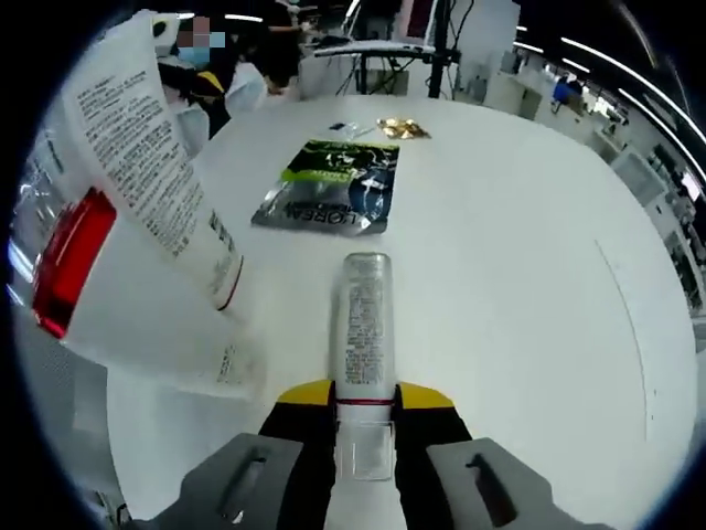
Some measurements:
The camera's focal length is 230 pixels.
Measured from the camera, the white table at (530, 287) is 6.2 inches away.
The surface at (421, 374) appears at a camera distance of 5.0 inches.
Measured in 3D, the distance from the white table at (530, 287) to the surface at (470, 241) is 2.6 inches.
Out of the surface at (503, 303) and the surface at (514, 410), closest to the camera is the surface at (514, 410).
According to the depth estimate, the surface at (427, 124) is 12.2 inches from the camera.
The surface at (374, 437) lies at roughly 3.4 inches from the camera.
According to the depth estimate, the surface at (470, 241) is 7.1 inches from the camera.
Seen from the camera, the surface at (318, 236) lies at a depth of 7.0 inches.
